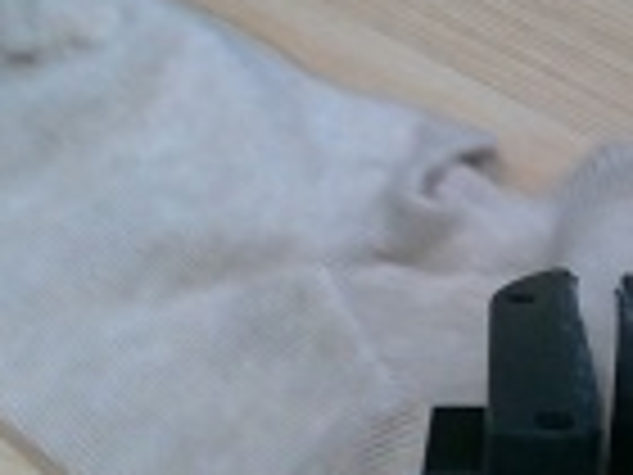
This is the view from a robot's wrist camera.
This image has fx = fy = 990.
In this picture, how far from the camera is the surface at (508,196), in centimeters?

Estimated at 16.5 cm.

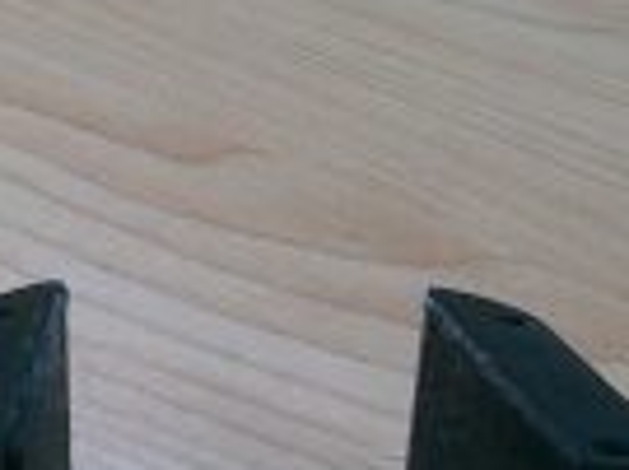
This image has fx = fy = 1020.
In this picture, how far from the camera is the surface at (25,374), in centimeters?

Estimated at 8.1 cm.

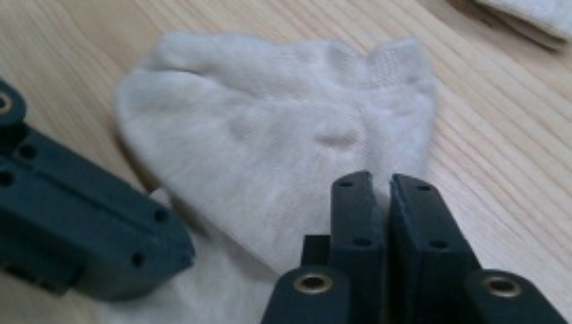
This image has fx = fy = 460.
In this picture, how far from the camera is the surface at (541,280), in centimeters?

Estimated at 11.0 cm.

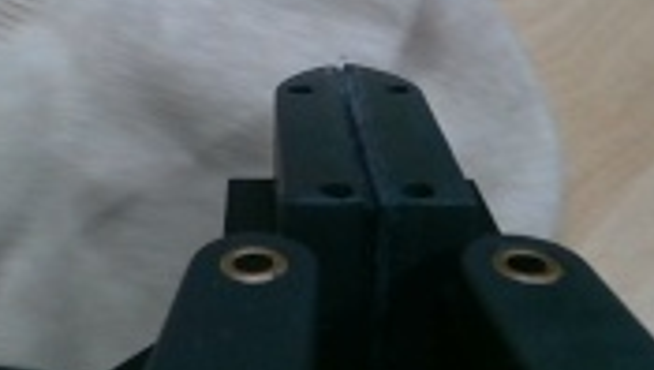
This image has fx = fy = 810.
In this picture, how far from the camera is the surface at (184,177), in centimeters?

Estimated at 13.0 cm.

